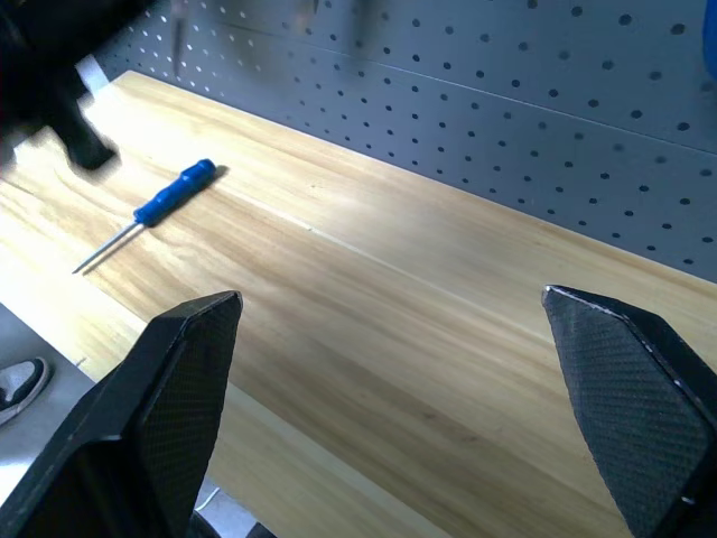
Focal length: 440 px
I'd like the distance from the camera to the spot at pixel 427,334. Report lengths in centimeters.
30 centimeters
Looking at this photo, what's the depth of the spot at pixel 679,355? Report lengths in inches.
3 inches
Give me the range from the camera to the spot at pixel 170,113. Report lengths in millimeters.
499 millimeters
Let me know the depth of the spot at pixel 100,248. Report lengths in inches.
15 inches
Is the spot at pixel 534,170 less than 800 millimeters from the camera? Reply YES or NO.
YES
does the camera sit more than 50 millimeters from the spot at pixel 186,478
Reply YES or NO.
YES
